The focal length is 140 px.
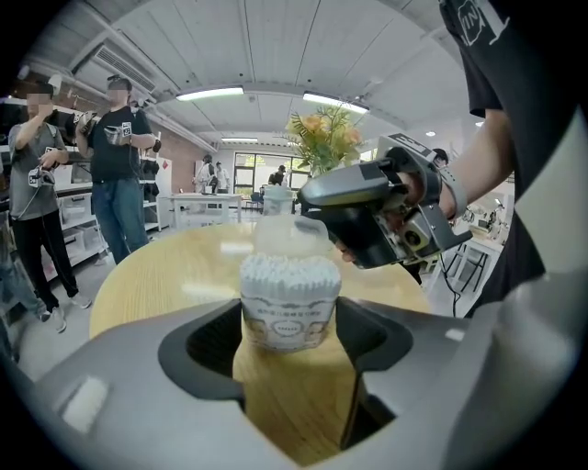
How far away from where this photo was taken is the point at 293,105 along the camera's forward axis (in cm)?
252.5

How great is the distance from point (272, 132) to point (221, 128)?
1.627 metres

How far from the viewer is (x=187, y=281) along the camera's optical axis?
0.171 meters

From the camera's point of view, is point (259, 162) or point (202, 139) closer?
point (202, 139)

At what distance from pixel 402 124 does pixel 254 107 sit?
11.958ft

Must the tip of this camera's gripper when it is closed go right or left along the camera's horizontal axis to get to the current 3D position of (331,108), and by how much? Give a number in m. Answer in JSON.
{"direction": "right", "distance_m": 0.056}

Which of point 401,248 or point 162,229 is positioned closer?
point 401,248

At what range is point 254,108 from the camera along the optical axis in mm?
2698

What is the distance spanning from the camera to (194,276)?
0.609 ft

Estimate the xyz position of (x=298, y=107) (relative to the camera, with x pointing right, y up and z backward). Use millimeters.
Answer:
(161, 2952, -2624)

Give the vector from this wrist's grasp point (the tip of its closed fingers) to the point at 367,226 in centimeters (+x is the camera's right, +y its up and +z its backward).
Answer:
(6.7, 5.9, -1.7)

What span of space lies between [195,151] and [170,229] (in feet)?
11.121

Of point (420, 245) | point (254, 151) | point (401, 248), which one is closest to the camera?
point (420, 245)

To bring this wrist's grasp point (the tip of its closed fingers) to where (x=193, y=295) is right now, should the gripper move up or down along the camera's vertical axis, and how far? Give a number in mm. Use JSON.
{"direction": "down", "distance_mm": 30}

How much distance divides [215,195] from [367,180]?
139.7 centimetres

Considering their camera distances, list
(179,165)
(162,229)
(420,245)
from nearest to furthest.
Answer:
(420,245), (162,229), (179,165)

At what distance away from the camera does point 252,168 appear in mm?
5083

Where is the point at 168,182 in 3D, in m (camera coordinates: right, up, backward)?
(-2.754, 1.120, -2.399)

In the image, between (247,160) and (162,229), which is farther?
(247,160)

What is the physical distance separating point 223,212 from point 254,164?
15.170 ft

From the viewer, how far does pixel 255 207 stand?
18.736 feet

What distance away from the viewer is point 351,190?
0.102m

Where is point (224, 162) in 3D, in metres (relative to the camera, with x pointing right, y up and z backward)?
(-2.677, 2.780, -4.905)

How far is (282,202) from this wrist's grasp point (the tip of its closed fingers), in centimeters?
34.2

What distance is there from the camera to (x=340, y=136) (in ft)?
0.724

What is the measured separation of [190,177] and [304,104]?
4340 mm

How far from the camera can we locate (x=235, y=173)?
5.121m
